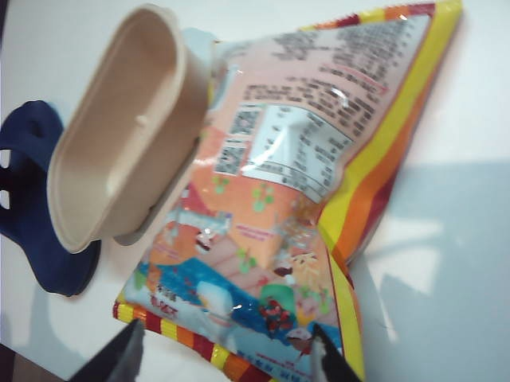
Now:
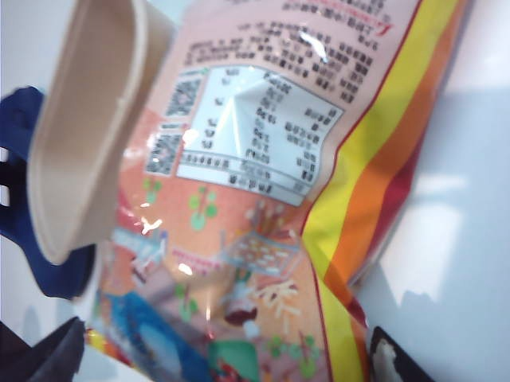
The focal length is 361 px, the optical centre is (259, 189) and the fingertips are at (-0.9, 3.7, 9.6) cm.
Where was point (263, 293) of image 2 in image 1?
[296, 259]
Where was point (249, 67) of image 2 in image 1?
[297, 107]
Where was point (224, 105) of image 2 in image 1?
[279, 130]
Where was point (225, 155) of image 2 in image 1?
[280, 164]
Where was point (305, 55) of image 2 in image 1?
[333, 103]
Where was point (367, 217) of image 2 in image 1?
[359, 218]
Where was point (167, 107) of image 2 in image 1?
[231, 127]
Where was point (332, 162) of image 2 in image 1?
[341, 176]
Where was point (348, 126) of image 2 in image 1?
[353, 152]
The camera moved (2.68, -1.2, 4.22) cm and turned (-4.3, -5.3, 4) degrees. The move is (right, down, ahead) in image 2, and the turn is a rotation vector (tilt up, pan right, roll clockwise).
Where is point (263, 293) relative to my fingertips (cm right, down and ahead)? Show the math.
In image 1: (296, 259)
Lens distortion: small
Without the rotation = (296, 259) rotated by (4.3, 5.3, -4) degrees = (333, 228)
Disparity in x = 333 - 263 = 70 px
Pixels from centre = 333 - 259 = 74 px
Depth = (focal length · move right - pixels from centre · move ahead) / disparity = (361 · 2.68 - 74 · 4.22) / 70 = (967.48 - 312.28) / 70 = 655.2 / 70 = 9.4 cm
Right of the camera = (x - centre x) · depth / focal length = (263 - 259) · 9.4 / 361 = 0.1 cm
Down from the camera = (y - centre y) · depth / focal length = (293 - 189) · 9.4 / 361 = 2.7 cm
Offset = (right, down, depth) - fingertips = (0.1, 2.7, 9.4) - (-0.9, 3.7, 9.6) = (1.0, -1.0, -0.2) cm
If I closed now, would that point be between the fingertips? maybe
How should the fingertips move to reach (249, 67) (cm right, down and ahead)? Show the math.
In image 1: (297, 107)
Lens distortion: small
Without the rotation = (297, 107) rotated by (4.3, 5.3, -4) degrees = (325, 73)
Disparity in x = 325 - 249 = 76 px
Pixels from centre = 325 - 259 = 66 px
Depth = (focal length · move right - pixels from centre · move ahead) / disparity = (361 · 2.68 - 66 · 4.22) / 76 = (967.48 - 278.52) / 76 = 688.96 / 76 = 9.1 cm
Right of the camera = (x - centre x) · depth / focal length = (249 - 259) · 9.1 / 361 = -0.3 cm
Down from the camera = (y - centre y) · depth / focal length = (67 - 189) · 9.1 / 361 = -3.1 cm
Offset = (right, down, depth) - fingertips = (-0.3, -3.1, 9.1) - (-0.9, 3.7, 9.6) = (0.6, -6.8, -0.5) cm
If I closed now, would that point be between the fingertips? no
